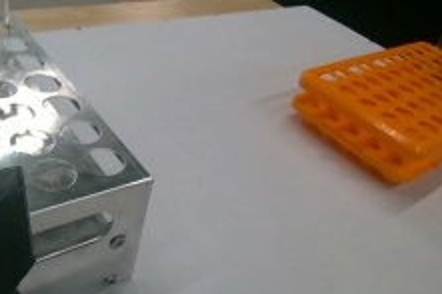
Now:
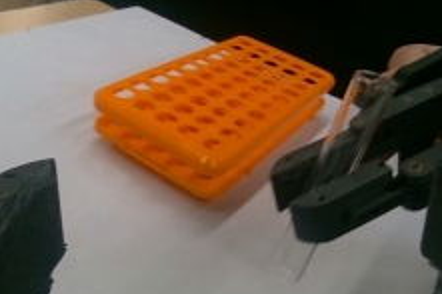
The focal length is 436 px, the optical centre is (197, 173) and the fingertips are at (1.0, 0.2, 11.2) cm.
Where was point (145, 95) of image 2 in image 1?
[344, 81]
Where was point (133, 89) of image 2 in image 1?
[333, 74]
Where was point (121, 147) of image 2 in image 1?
[316, 124]
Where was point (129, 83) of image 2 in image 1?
[329, 68]
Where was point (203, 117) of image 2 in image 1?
[400, 108]
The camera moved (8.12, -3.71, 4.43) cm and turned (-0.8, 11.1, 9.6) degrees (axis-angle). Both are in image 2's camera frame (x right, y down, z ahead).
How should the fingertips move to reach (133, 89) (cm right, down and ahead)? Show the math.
In image 1: (333, 74)
Lens distortion: small
With the camera's turn undone = (333, 74) rotated by (0.8, -11.1, -9.6) degrees = (227, 58)
Shift in x = 227 - 133 = 94 px
Pixels from centre = 227 - 197 = 30 px
Depth = (focal length · move right - pixels from centre · move ahead) / shift = (436 · 8.12 - 30 · 4.43) / 94 = (3540.32 - 132.9) / 94 = 3407.42 / 94 = 36.2 cm
Right of the camera = (x - centre x) · depth / focal length = (133 - 197) · 36.2 / 436 = -5.3 cm
Down from the camera = (y - centre y) · depth / focal length = (89 - 173) · 36.2 / 436 = -7.0 cm
Offset = (right, down, depth) - fingertips = (-5.3, -7.0, 36.2) - (1.0, 0.2, 11.2) = (-6.3, -7.2, 25.0) cm
Between the fingers? no
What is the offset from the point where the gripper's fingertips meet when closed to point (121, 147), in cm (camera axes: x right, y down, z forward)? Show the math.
In image 1: (316, 124)
Lens distortion: small
With the camera's turn undone = (316, 124) rotated by (0.8, -11.1, -9.6) degrees = (219, 108)
Shift in x = 219 - 121 = 98 px
Pixels from centre = 219 - 197 = 22 px
Depth = (focal length · move right - pixels from centre · move ahead) / shift = (436 · 8.12 - 22 · 4.43) / 98 = (3540.32 - 97.46) / 98 = 3442.86 / 98 = 35.1 cm
Right of the camera = (x - centre x) · depth / focal length = (121 - 197) · 35.1 / 436 = -6.1 cm
Down from the camera = (y - centre y) · depth / focal length = (147 - 173) · 35.1 / 436 = -2.1 cm
Offset = (right, down, depth) - fingertips = (-6.1, -2.1, 35.1) - (1.0, 0.2, 11.2) = (-7.1, -2.3, 23.9) cm
Between the fingers? no
